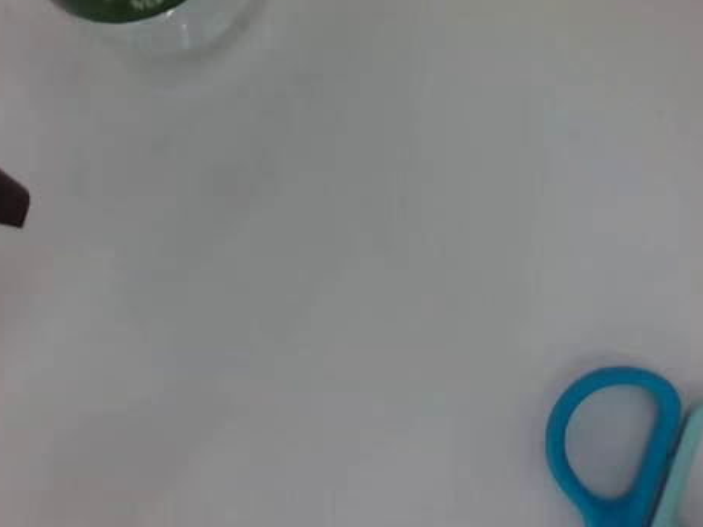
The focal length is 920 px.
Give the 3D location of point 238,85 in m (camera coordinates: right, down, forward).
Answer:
(-0.030, -0.047, 0.246)

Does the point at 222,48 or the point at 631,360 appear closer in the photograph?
the point at 631,360

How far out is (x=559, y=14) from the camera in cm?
23.1

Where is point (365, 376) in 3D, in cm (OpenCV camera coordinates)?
(0.3, 2.7, 22.6)

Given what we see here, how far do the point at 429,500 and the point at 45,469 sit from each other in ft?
0.324

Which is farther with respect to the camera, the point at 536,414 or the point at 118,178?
the point at 118,178

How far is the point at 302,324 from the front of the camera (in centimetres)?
23.1

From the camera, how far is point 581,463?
21.2 centimetres

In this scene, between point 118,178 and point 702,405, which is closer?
point 702,405

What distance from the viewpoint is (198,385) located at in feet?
0.767

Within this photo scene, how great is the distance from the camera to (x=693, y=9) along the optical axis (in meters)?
0.225

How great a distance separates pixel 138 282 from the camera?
9.53 inches

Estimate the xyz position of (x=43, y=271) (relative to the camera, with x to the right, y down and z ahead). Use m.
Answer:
(-0.082, 0.002, 0.248)

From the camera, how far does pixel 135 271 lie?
0.796ft

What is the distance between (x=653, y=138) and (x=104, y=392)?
0.491 ft

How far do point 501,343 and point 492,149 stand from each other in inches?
1.90

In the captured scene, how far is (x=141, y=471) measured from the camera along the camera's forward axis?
0.764ft

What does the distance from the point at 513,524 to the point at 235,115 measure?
0.124 meters

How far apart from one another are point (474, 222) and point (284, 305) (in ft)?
0.169

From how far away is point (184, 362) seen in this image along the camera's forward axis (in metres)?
0.236

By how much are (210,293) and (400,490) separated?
69mm
